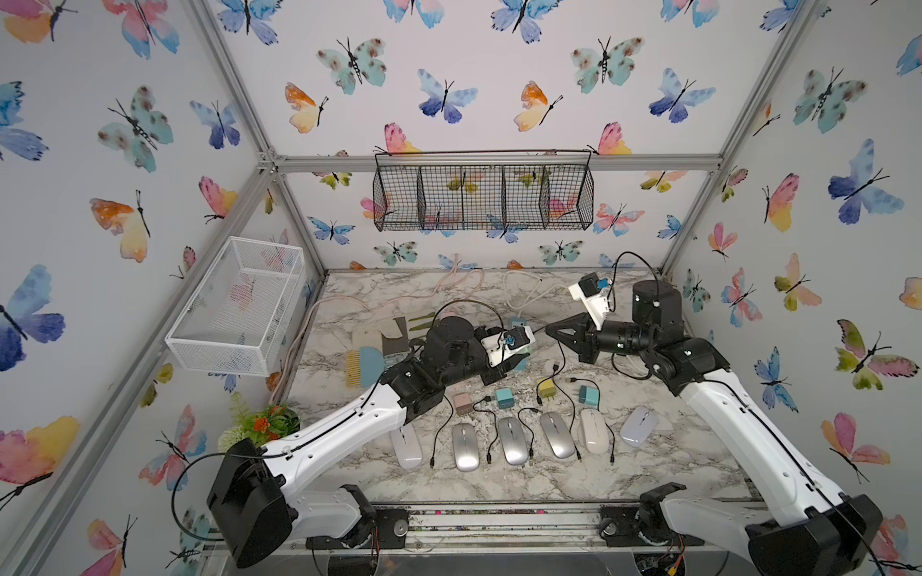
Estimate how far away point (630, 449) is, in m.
0.862
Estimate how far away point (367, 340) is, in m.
1.061
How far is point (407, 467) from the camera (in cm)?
83.5
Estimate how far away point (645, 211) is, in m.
1.097
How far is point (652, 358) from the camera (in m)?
0.538
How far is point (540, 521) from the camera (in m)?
0.769
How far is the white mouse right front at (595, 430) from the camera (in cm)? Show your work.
Endpoints: (595, 407), (595, 453)
Physical size ≈ 10.8 cm
Size in the image = 453 - 407 = 46 px
Focal length ≈ 360 px
Distance from the camera = focal length × physical size / size in the image = 360 × 10.8 / 46 = 84.5 cm
